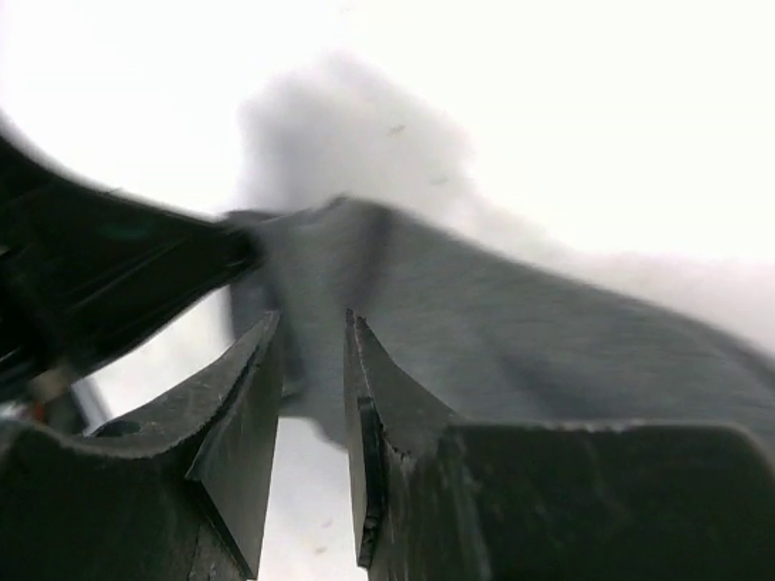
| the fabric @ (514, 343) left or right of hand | right |
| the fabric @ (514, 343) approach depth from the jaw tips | 7 mm |
